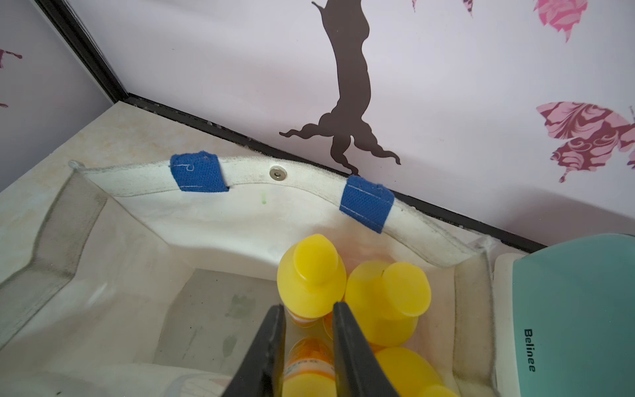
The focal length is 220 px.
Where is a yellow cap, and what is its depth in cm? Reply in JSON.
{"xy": [404, 280], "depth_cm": 13.1}
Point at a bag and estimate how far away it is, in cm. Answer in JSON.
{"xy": [142, 225], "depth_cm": 22.6}
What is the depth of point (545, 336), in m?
0.260
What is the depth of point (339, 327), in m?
0.080
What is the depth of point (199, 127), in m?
0.536
